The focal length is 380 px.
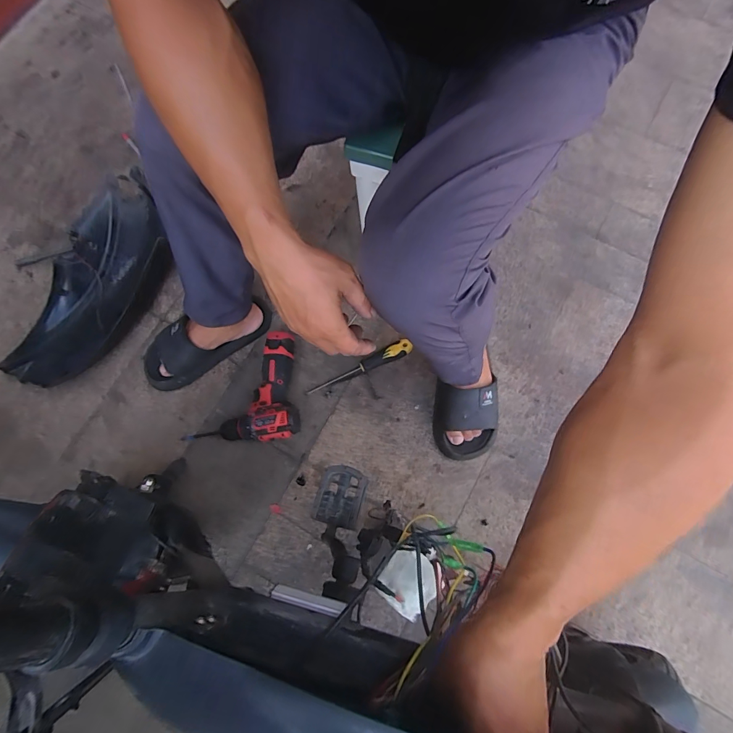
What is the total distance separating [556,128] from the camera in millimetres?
340

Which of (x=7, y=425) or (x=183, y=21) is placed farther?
(x=7, y=425)

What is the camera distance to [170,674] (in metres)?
0.26

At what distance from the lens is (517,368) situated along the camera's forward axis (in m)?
0.74

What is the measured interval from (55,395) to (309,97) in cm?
71.0

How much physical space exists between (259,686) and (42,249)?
0.93 meters

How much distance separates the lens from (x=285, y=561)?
0.66m

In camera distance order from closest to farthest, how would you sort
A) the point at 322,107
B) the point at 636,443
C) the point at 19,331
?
the point at 636,443 < the point at 322,107 < the point at 19,331

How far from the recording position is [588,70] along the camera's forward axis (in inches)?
13.74

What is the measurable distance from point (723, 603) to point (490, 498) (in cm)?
43.0

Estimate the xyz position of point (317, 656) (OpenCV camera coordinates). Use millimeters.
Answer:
(-43, 250, 322)

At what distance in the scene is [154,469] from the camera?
0.69 m

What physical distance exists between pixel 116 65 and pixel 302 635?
1246mm

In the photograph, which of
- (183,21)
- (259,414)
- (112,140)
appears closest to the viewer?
(183,21)

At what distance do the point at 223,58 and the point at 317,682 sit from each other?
501 mm

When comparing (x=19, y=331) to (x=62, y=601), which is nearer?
(x=62, y=601)

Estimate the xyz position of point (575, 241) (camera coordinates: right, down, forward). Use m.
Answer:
(0.442, -0.265, 0.804)

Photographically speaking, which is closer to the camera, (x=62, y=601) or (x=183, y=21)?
(x=62, y=601)

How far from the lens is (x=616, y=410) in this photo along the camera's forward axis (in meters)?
0.22

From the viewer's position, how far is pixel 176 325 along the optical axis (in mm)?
690

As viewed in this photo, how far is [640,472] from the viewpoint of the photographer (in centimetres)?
20.6

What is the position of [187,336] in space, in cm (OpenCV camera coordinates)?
(-32.9, -5.5, 68.2)

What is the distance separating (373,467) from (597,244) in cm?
65.6
